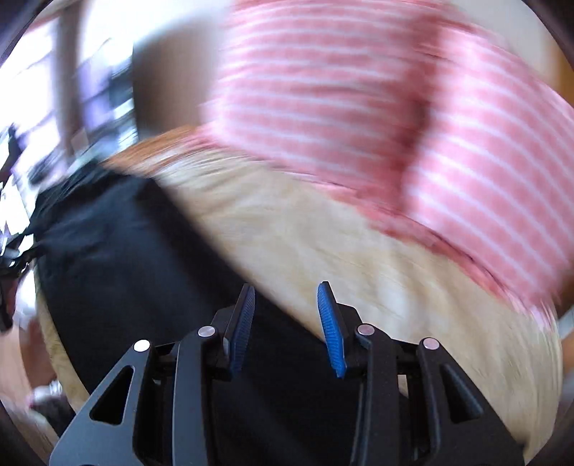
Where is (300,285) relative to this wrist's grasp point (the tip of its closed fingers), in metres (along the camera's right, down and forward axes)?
(0.012, 0.014, 0.083)

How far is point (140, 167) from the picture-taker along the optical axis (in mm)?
363

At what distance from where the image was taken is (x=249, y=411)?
0.382ft

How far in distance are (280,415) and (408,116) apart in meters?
0.41

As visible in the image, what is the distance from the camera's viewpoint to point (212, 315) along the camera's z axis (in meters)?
0.17

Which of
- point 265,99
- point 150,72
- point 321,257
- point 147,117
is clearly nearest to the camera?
point 321,257

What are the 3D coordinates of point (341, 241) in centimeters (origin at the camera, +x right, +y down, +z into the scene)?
(6.6, 1.0, 26.1)

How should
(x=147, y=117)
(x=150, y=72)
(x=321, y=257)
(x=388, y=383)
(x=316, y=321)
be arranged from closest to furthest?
(x=388, y=383) < (x=316, y=321) < (x=321, y=257) < (x=150, y=72) < (x=147, y=117)

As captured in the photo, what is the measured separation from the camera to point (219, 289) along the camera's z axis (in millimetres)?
192

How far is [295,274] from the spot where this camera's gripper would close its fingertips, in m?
0.09

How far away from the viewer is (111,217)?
0.23 m

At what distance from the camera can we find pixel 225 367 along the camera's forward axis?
62mm

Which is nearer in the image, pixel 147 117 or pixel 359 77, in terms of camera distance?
pixel 359 77

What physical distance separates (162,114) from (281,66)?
2.349 feet

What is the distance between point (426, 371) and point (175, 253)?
0.23 metres

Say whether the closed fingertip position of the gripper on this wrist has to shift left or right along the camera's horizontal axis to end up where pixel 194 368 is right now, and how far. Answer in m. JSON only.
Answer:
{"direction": "left", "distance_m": 0.029}

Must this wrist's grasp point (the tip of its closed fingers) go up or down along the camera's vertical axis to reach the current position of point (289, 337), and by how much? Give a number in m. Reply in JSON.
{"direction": "down", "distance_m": 0.047}

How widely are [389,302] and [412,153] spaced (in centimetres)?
25.6

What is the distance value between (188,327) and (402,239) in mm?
274

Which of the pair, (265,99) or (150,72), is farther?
(150,72)

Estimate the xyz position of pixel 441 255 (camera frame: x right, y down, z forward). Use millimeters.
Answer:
(218, 32, 256)

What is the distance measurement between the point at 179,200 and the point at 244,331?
0.842ft

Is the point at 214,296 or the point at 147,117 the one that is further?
the point at 147,117

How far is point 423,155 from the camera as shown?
30.3cm

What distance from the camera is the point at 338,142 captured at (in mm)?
319

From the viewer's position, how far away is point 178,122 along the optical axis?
0.72 meters

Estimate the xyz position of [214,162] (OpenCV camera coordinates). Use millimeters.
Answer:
(-132, -130, 378)
